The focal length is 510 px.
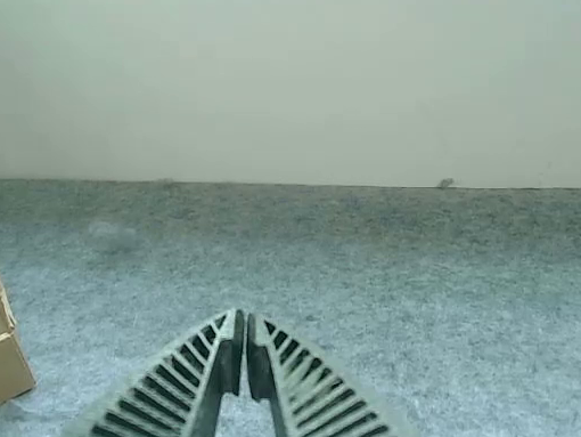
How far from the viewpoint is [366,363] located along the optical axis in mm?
285

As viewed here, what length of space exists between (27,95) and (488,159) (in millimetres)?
440

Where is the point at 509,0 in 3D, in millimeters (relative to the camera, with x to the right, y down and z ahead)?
(157, -156, 373)

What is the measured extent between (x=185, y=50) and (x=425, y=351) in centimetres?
32.1

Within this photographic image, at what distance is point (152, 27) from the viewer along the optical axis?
446 mm

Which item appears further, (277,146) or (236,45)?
(277,146)

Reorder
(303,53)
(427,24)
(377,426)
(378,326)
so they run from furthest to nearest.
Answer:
(303,53), (427,24), (378,326), (377,426)

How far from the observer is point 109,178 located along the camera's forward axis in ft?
1.769

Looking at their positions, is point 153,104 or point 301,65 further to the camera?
point 153,104

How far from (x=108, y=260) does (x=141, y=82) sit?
0.175m

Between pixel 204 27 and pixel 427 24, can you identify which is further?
pixel 204 27

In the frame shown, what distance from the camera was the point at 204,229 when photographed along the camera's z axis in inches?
16.92

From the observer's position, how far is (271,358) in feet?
0.356

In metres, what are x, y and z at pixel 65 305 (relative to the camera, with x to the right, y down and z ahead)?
(-0.157, 0.061, 0.357)

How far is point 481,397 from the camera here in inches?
10.18

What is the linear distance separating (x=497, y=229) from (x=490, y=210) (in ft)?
0.098

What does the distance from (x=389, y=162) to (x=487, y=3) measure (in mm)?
143

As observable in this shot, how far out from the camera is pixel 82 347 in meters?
0.318

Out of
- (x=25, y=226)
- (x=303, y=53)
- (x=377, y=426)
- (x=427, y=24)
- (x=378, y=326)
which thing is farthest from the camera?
(x=25, y=226)

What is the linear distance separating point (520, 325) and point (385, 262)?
0.098m

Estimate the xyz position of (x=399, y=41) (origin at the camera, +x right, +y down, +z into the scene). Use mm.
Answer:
(85, -138, 404)

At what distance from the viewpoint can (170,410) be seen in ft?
0.306

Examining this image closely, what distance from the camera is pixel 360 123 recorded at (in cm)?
44.5
